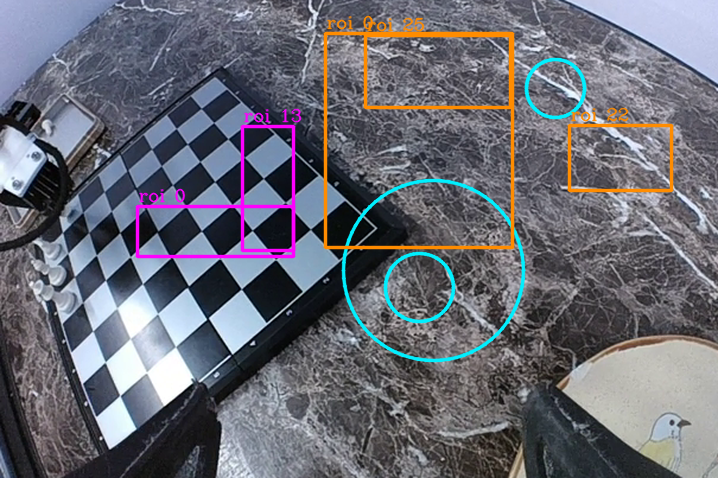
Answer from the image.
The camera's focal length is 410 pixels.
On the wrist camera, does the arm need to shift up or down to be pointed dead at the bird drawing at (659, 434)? down
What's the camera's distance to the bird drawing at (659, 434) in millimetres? 172 millimetres
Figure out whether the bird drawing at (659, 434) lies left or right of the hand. right
